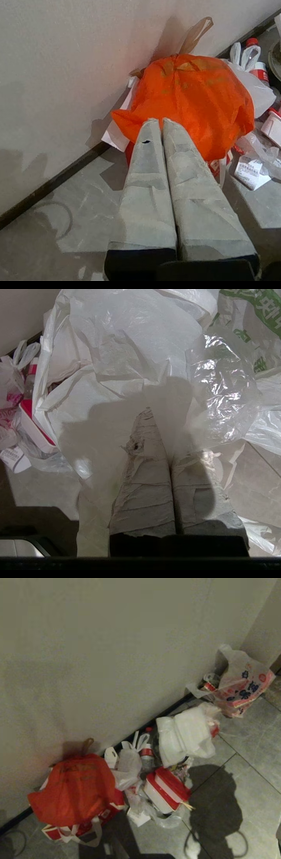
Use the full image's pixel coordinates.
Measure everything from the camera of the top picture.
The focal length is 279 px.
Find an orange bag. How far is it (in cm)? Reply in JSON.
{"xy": [200, 91], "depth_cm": 45.7}
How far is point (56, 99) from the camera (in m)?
0.436
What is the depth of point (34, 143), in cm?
49.8
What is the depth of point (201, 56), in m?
0.498
